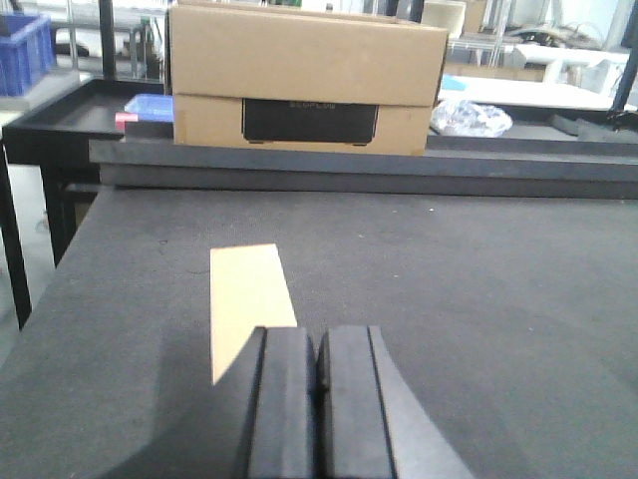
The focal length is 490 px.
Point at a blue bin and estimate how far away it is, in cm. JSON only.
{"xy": [25, 50], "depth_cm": 140.6}
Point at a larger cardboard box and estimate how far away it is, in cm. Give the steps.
Pixel: (273, 77)
Edge pixels: (173, 71), (438, 87)
Apparent size = √((438 - 173)² + (87 - 71)²) = 265 px
True size ≈ 46.8 cm
Depth = focal length × true size / apparent size = 490 × 46.8 / 265 = 86.5 cm
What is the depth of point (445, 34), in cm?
84.9
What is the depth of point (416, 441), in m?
0.074
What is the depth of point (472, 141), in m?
1.167
